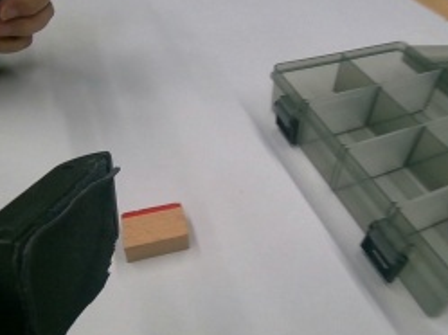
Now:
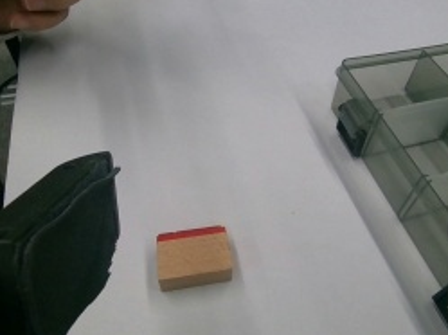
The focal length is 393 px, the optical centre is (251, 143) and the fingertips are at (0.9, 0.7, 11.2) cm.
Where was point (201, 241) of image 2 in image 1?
[160, 215]
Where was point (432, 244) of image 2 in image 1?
[357, 202]
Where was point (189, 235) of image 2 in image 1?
[149, 211]
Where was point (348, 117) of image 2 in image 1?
[282, 111]
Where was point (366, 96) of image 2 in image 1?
[295, 91]
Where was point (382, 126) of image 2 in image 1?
[310, 114]
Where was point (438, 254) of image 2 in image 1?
[361, 209]
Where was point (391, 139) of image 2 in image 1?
[320, 125]
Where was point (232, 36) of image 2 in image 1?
[183, 56]
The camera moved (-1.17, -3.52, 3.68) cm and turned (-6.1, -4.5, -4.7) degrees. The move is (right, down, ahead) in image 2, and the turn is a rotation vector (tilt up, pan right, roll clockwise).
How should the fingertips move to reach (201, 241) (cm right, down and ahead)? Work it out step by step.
Match in image 1: (160, 215)
Lens distortion: small
Corrected for the turn = (160, 215) rotated by (6.1, 4.5, 4.7) degrees = (189, 165)
Parallax in y = 165 - 241 = -76 px
Pixels from centre = 165 - 143 = 22 px
Depth = (focal length * move down - pixels from centre * move ahead) / parallax = (393 * (-3.52) - 22 * 3.68) / (-76) = (-1383.36 - 80.96) / (-76) = -1464.32 / (-76) = 19.3 cm
Right of the camera = (x - centre x) * depth / focal length = (201 - 251) * 19.3 / 393 = -2.5 cm
Down from the camera = (y - centre y) * depth / focal length = (241 - 143) * 19.3 / 393 = 4.8 cm
Offset = (right, down, depth) - fingertips = (-2.5, 4.8, 19.3) - (0.9, 0.7, 11.2) = (-3.4, 4.1, 8.1) cm
Would closing now pinch that exact spot? no
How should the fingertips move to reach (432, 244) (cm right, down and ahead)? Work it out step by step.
Match in image 1: (357, 202)
Lens distortion: small
Corrected for the turn = (357, 202) rotated by (6.1, 4.5, 4.7) degrees = (386, 170)
Parallax in y = 170 - 244 = -74 px
Pixels from centre = 170 - 143 = 27 px
Depth = (focal length * move down - pixels from centre * move ahead) / parallax = (393 * (-3.52) - 27 * 3.68) / (-74) = (-1383.36 - 99.36) / (-74) = -1482.72 / (-74) = 20.0 cm
Right of the camera = (x - centre x) * depth / focal length = (432 - 251) * 20.0 / 393 = 9.2 cm
Down from the camera = (y - centre y) * depth / focal length = (244 - 143) * 20.0 / 393 = 5.1 cm
Offset = (right, down, depth) - fingertips = (9.2, 5.1, 20.0) - (0.9, 0.7, 11.2) = (8.3, 4.4, 8.8) cm
Would closing now pinch that exact spot? no
